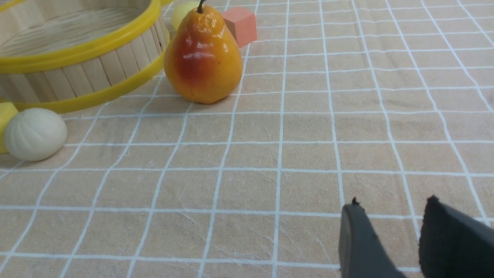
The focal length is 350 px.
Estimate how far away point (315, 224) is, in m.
0.25
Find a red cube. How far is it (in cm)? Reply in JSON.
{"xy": [239, 17], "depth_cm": 44.1}
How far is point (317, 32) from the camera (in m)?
0.47
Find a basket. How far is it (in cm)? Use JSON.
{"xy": [83, 46], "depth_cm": 34.8}
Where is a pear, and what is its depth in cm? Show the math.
Location: (203, 56)
Endpoints: (180, 22), (223, 98)
Apparent size = √((223 − 180)² + (98 − 22)²) = 87 px
Real size ≈ 8.2 cm
Distance = focal length × real size / apparent size = 350 × 8.2 / 87 = 33.0 cm
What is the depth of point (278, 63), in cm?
42.0
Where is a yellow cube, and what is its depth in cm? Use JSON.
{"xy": [9, 111], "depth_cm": 33.2}
